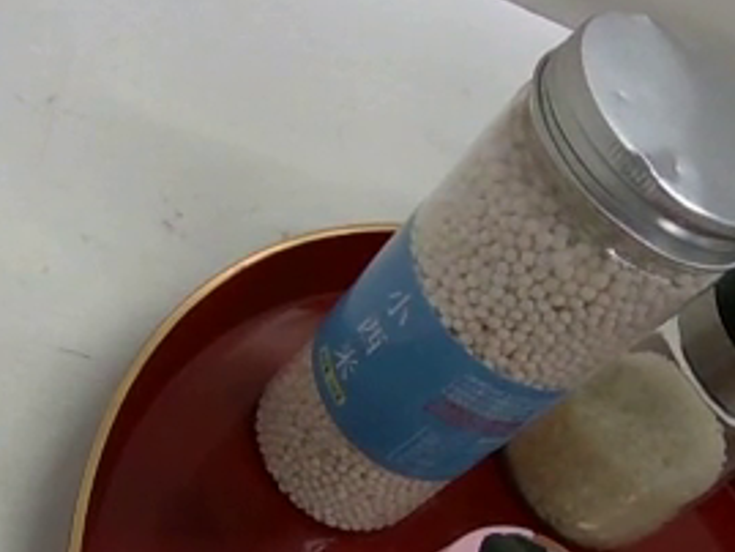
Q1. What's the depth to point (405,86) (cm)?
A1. 47.0 centimeters

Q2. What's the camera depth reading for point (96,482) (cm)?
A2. 26.3 centimeters

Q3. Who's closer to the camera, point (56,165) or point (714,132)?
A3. Point (714,132)

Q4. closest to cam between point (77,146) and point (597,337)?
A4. Point (597,337)

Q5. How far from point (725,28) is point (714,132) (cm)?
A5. 40.0 centimeters

